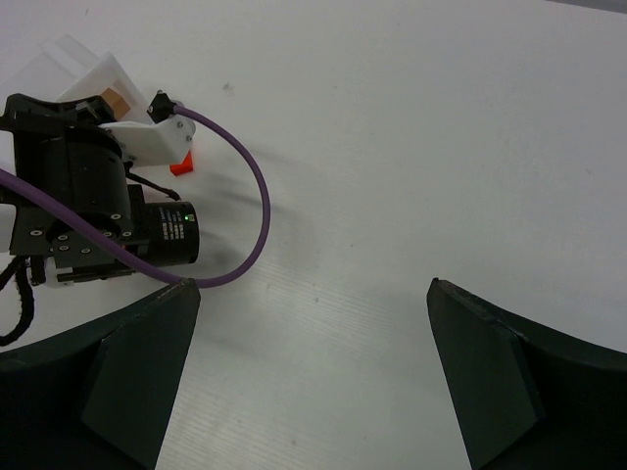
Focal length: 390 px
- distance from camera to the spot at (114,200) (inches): 9.5
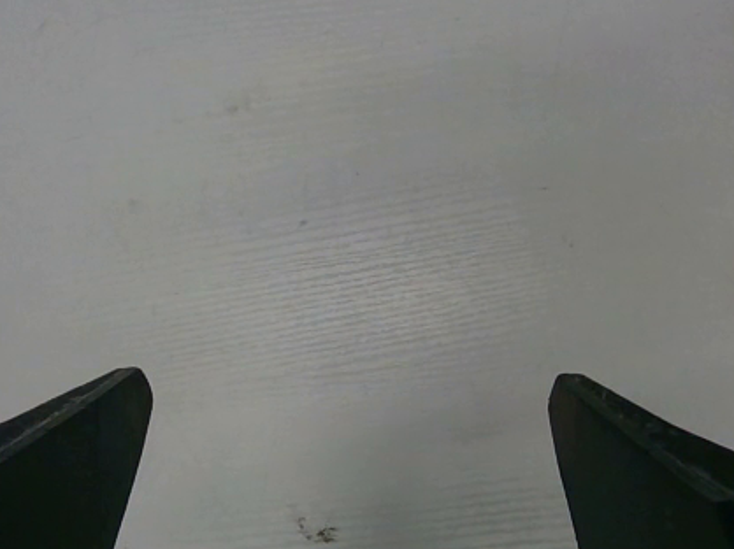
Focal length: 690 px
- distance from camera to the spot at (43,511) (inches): 4.0
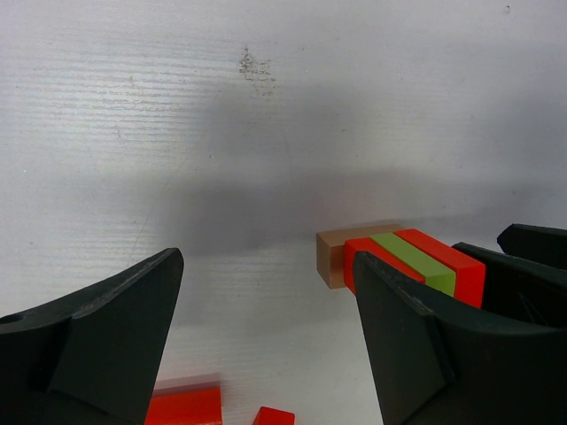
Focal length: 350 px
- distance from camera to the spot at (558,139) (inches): 8.2
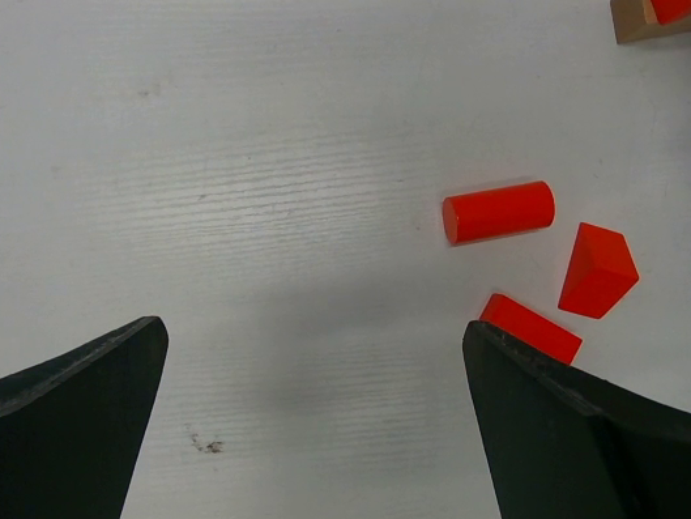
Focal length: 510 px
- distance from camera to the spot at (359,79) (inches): 10.5
